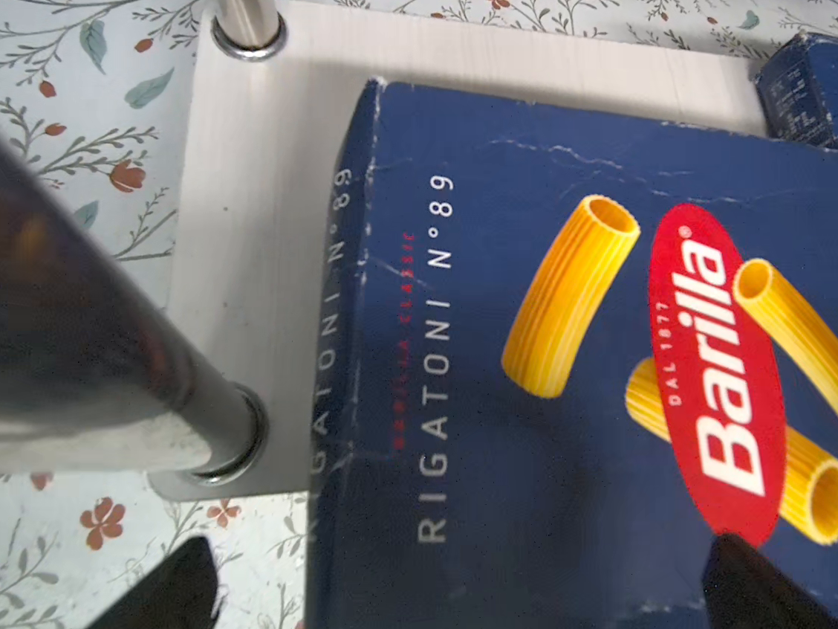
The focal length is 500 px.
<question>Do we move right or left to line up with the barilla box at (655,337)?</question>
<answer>right</answer>
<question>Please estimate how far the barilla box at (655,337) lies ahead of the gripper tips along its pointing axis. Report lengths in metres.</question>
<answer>0.054</answer>
